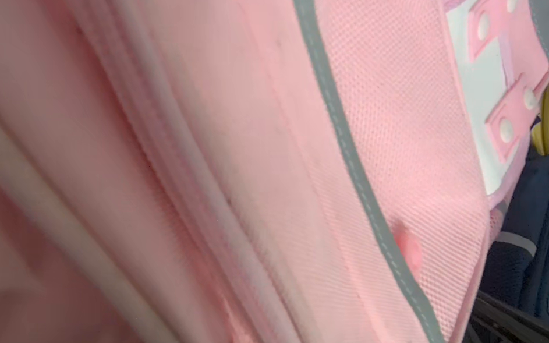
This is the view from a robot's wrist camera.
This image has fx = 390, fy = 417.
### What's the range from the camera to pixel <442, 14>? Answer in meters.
about 0.160 m

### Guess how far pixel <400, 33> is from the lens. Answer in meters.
about 0.143 m

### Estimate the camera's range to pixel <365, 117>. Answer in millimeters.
about 134 mm

